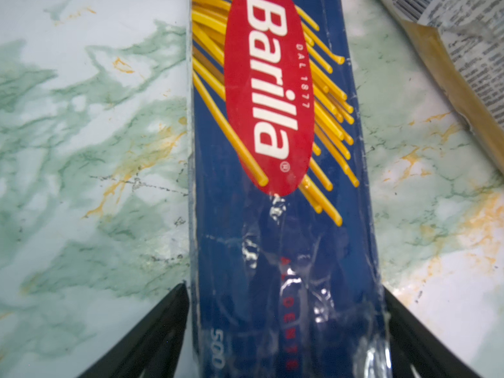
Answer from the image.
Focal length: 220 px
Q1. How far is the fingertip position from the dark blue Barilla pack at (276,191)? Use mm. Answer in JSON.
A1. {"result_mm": 49}

